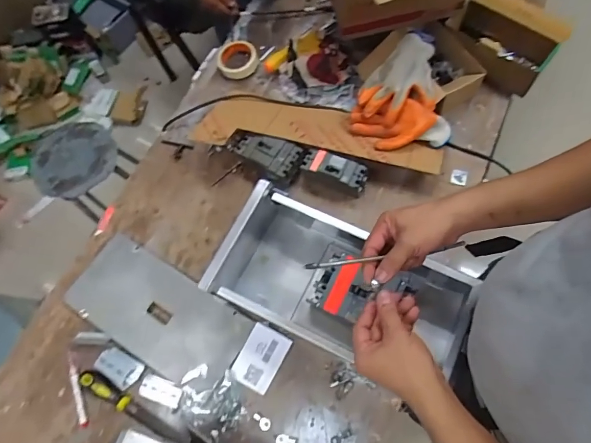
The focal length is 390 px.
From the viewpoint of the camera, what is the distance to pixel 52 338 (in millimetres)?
791

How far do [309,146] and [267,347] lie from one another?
1.313 feet

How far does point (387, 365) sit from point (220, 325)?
416 mm

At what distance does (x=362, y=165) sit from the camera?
77.4 centimetres

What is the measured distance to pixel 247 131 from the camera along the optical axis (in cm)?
82.8

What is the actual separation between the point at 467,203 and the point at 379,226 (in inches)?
4.11

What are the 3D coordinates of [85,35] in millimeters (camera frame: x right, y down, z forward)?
(-909, -813, 1785)

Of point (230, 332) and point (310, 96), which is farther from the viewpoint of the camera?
point (310, 96)

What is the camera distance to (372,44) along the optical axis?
95.0 centimetres

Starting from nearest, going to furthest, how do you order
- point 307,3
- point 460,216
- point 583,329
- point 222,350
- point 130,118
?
point 583,329 < point 460,216 < point 222,350 < point 307,3 < point 130,118

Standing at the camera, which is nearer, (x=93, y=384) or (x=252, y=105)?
(x=93, y=384)

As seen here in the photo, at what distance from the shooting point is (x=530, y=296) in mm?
322

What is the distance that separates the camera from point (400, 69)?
826 mm

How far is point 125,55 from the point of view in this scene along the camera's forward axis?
1.872m

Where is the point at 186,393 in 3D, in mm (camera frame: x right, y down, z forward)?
(-186, 298, 693)

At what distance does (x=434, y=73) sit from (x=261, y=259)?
1.829 ft

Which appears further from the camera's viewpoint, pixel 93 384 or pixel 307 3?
pixel 307 3

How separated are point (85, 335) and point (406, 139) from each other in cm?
73.7

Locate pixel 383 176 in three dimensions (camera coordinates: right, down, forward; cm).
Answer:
(19.0, -9.7, 81.5)

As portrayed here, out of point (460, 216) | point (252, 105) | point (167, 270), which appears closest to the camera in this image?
point (460, 216)

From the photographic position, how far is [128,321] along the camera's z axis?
2.535ft

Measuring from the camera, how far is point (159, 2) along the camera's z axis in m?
1.370

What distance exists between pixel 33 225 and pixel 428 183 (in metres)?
1.613
